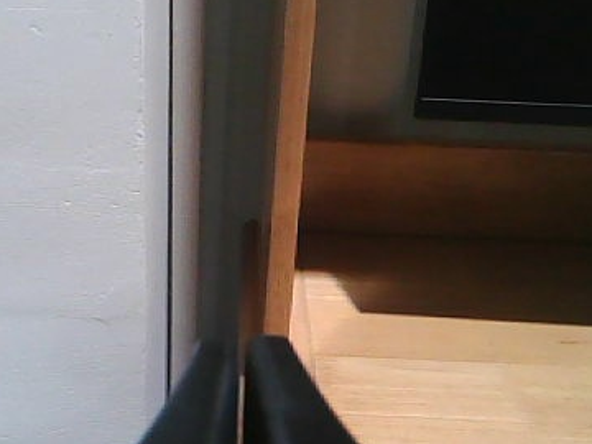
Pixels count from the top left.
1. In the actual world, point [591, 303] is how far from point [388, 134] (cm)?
19.4 cm
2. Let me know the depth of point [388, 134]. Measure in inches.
26.1 in
